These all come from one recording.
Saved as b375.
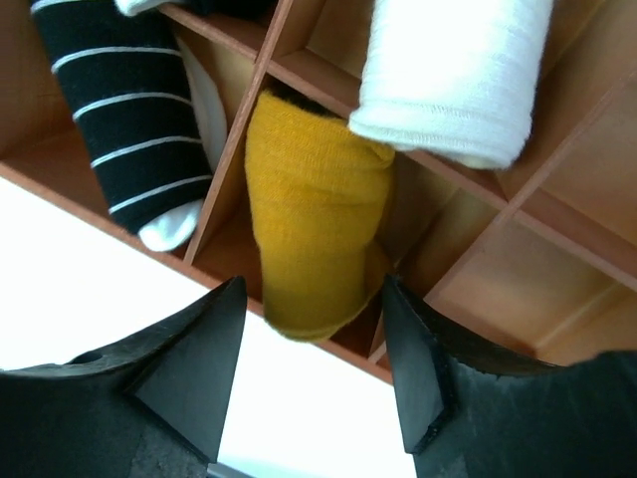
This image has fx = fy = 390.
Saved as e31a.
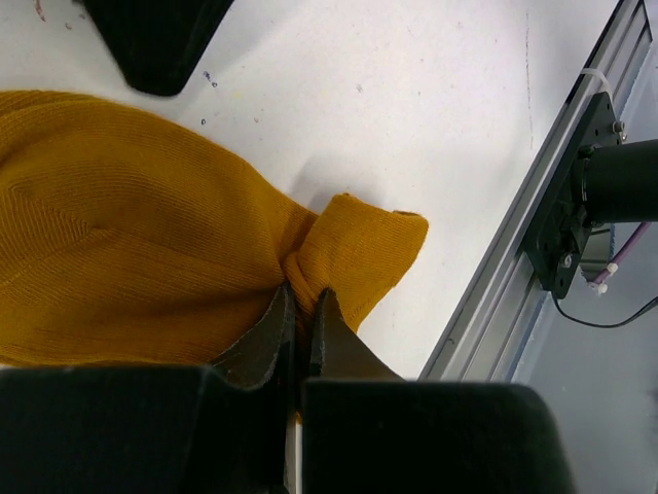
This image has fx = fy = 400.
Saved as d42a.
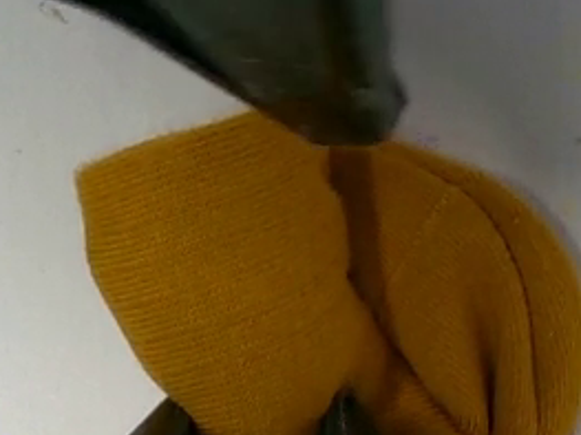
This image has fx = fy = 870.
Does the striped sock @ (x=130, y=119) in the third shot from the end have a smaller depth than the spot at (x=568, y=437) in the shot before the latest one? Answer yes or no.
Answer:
yes
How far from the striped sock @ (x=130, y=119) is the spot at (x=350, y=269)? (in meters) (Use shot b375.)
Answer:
0.09m
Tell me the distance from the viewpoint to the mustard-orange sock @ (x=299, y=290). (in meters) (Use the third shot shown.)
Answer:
0.13m
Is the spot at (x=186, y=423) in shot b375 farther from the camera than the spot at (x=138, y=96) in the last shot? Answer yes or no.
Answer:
no
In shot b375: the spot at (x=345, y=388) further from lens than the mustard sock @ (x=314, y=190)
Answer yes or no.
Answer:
yes
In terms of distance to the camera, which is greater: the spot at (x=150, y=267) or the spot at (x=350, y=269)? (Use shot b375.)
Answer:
the spot at (x=150, y=267)
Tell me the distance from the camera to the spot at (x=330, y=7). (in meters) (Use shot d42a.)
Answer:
0.06m
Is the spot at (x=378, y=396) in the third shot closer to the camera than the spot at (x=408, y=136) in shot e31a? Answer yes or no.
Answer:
yes
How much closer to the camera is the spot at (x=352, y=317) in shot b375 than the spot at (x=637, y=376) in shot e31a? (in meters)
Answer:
0.32m
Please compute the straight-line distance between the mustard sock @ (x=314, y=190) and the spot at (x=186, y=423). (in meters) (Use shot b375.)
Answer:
0.07m
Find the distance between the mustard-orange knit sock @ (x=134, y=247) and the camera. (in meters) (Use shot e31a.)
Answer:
0.12m
